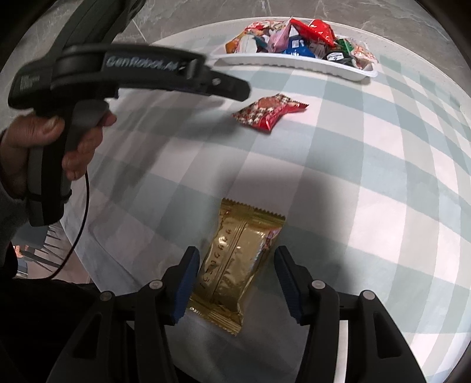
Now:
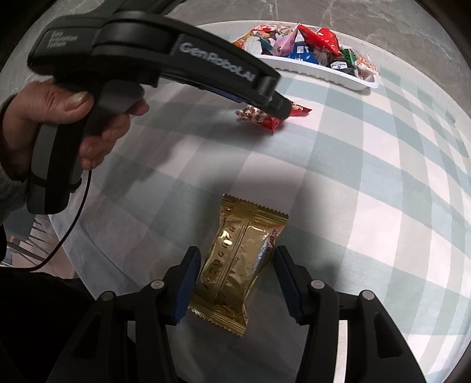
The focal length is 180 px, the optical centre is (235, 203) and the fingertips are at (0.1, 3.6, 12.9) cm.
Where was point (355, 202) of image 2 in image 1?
[356, 198]
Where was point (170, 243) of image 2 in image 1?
[174, 245]
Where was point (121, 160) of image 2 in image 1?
[127, 168]
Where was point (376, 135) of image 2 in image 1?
[377, 126]
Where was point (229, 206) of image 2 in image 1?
[227, 209]
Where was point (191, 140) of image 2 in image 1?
[192, 144]
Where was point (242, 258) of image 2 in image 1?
[237, 259]
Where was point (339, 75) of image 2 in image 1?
[335, 67]
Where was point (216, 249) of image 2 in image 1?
[213, 251]
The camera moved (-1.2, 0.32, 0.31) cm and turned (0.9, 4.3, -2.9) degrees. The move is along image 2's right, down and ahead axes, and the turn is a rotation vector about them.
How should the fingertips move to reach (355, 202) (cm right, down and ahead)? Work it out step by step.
Match in image 1: (356, 198)
Lens distortion: large, but it mostly cancels out here
Without the rotation = (356, 198) rotated by (-0.9, -4.3, 2.9) degrees = (337, 207)
Parallax in x = 337 − 355 = -18 px
Pixels from centre = 337 − 235 = 102 px
Depth = (focal length × move right − pixels from centre × move ahead) / parallax = (180 × (-1.2) − 102 × 0.31) / (-18) = (-216 − 31.62) / (-18) = -247.62 / (-18) = 13.8 cm
Right of the camera ≈ 10.9 cm
Down from the camera ≈ -0.1 cm
From the fingertips = (right, down, depth) − fingertips = (10.9, -0.1, 13.8) − (0.1, 3.6, 12.9) = (10.8, -3.7, 0.9) cm
Would the fingertips close on that exact spot? no
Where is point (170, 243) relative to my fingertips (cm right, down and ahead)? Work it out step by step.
Match in image 1: (174, 245)
Lens distortion: small
Without the rotation = (174, 245) rotated by (-0.9, -4.3, 2.9) degrees = (156, 246)
Parallax in x = 156 − 170 = -14 px
Pixels from centre = 156 − 235 = -79 px
Depth = (focal length × move right − pixels from centre × move ahead) / parallax = (180 × (-1.2) − (-79) × 0.31) / (-14) = (-216 − (-24.49)) / (-14) = -191.51 / (-14) = 13.7 cm
Right of the camera ≈ -5.3 cm
Down from the camera ≈ 3.2 cm
From the fingertips = (right, down, depth) − fingertips = (-5.3, 3.2, 13.7) − (0.1, 3.6, 12.9) = (-5.4, -0.4, 0.8) cm
Would the fingertips close on that exact spot? no
